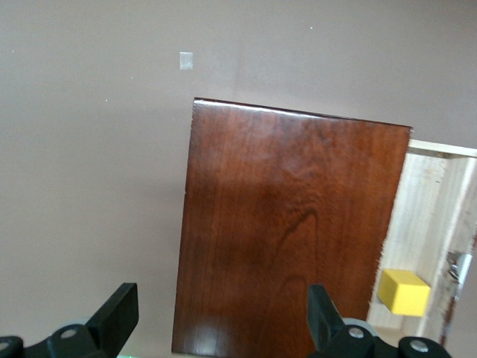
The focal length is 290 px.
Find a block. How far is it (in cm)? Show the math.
Position in the image: (404, 291)
Endpoints: (398, 314), (408, 271)
Span in pixels = √((408 − 398)² + (314 − 271)²) = 44 px
Actual span ≈ 7.0 cm
Distance = focal length × actual span / span in pixels = 290 × 7.0 / 44 = 46.1 cm
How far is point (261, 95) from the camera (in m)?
0.530
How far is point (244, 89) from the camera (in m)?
0.528
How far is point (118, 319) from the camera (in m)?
0.128
